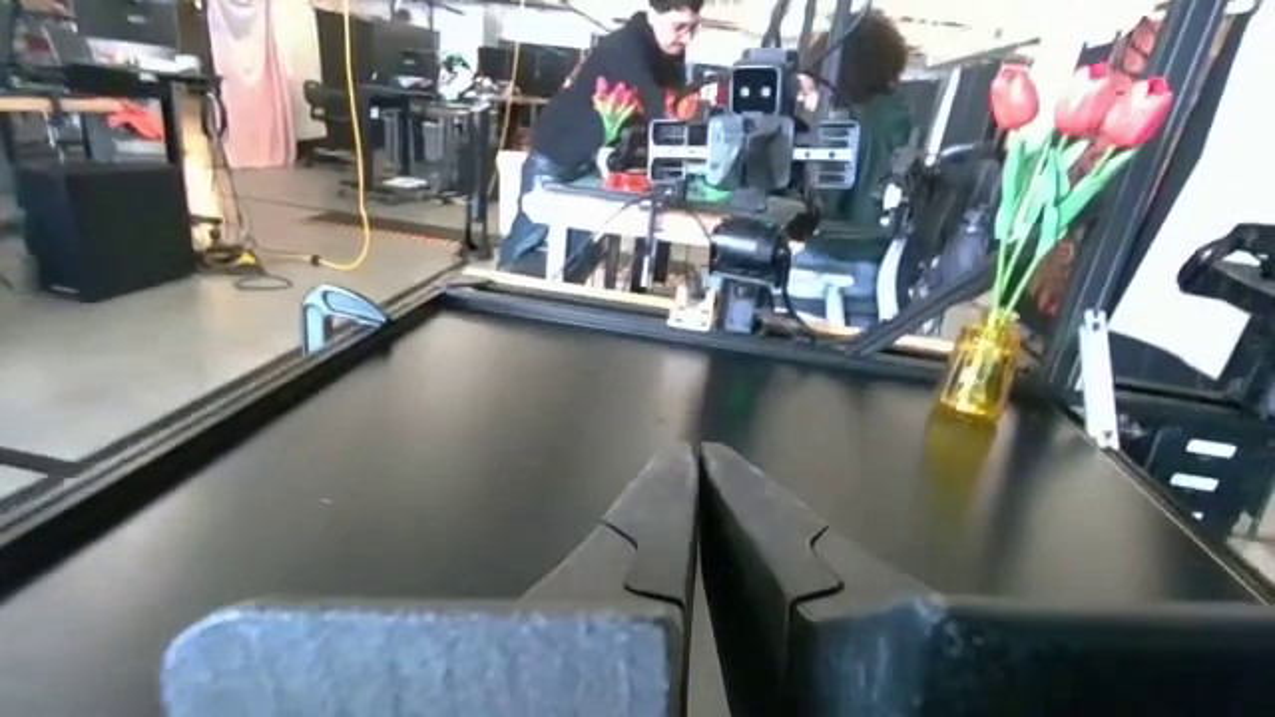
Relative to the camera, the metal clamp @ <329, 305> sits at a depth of 26 inches.
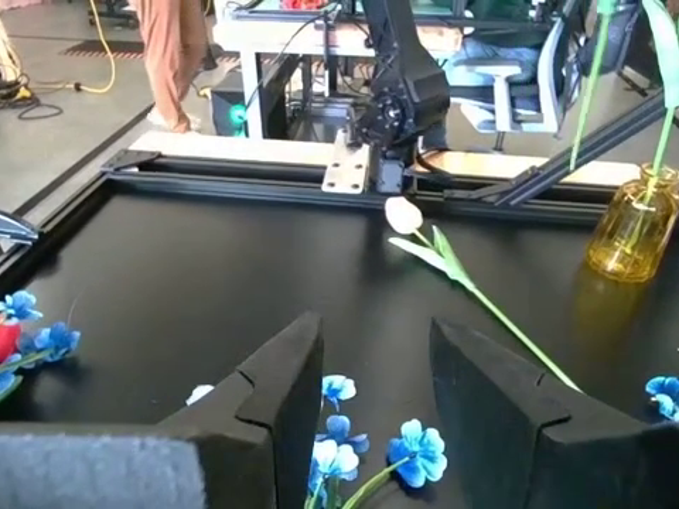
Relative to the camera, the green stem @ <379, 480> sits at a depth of 12 inches.
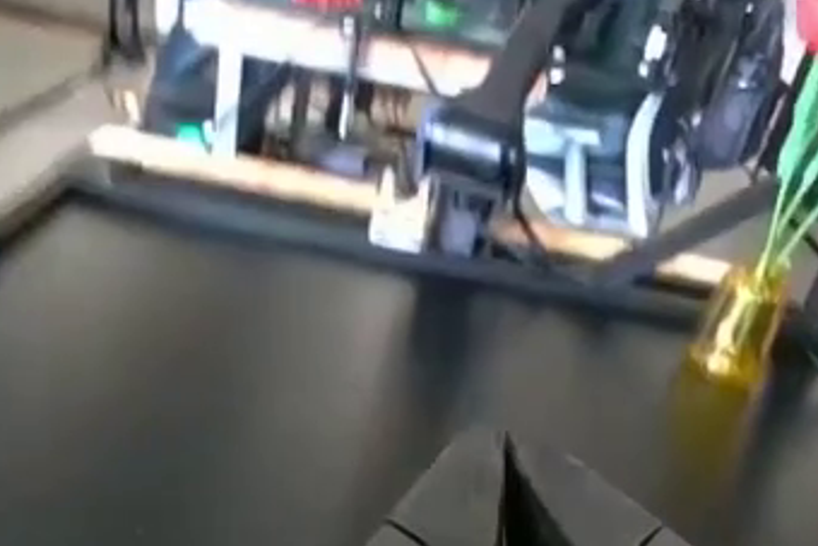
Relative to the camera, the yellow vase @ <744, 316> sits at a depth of 25 inches.
